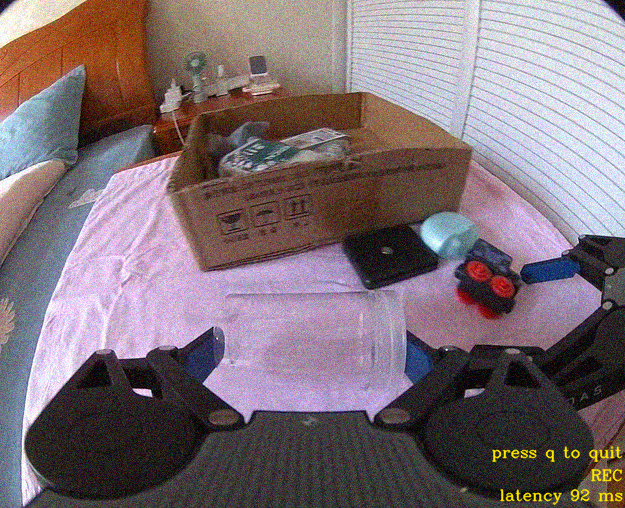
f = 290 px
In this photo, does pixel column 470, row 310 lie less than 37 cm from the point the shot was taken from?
Yes
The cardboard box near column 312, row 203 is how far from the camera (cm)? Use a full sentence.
From the look of it, the cardboard box near column 312, row 203 is 21.1 cm from the camera.
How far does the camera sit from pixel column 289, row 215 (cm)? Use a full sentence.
From the viewpoint of this photo, pixel column 289, row 215 is 21.1 cm away.
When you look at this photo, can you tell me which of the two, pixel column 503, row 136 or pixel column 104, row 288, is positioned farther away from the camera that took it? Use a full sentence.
Of the two, pixel column 503, row 136 and pixel column 104, row 288, the farther is pixel column 503, row 136.
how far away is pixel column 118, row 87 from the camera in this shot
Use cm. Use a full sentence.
Along the camera's viewing axis, pixel column 118, row 87 is 74.4 cm out.
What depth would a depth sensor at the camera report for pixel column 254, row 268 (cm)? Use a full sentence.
Relative to the camera, pixel column 254, row 268 sits at a depth of 22.9 cm.
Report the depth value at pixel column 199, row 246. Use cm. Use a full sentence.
Pixel column 199, row 246 appears at a camera distance of 20.7 cm.
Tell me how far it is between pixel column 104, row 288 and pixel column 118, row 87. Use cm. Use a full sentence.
Between pixel column 104, row 288 and pixel column 118, row 87, the distance is 98.3 cm.
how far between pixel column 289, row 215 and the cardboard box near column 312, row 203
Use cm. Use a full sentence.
The real-world distance between pixel column 289, row 215 and the cardboard box near column 312, row 203 is approximately 1.9 cm.
